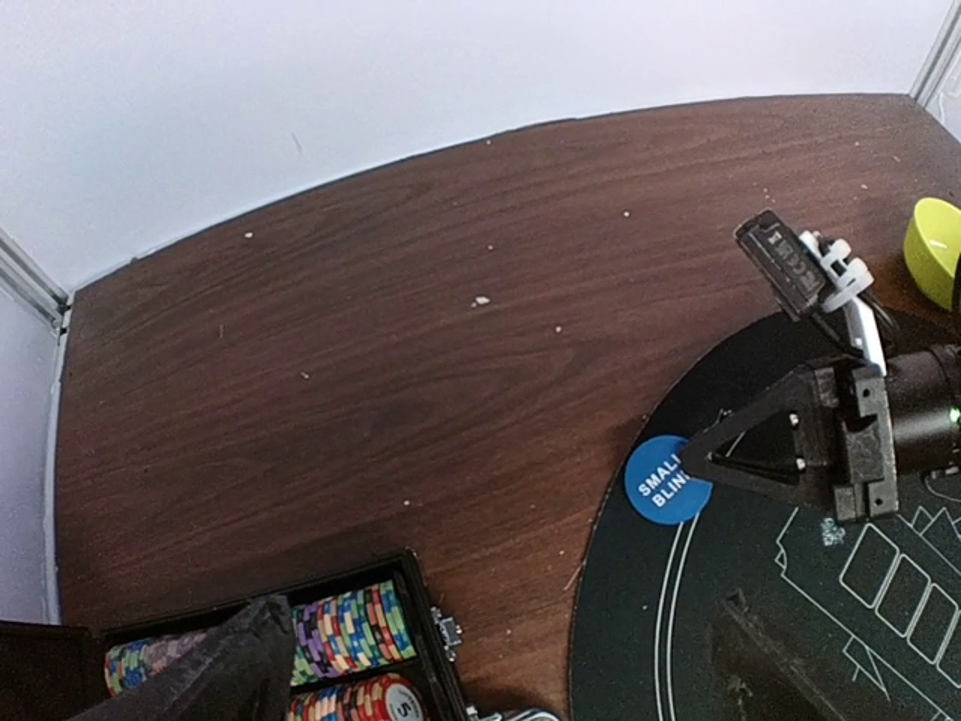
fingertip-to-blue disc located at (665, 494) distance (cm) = 19.6
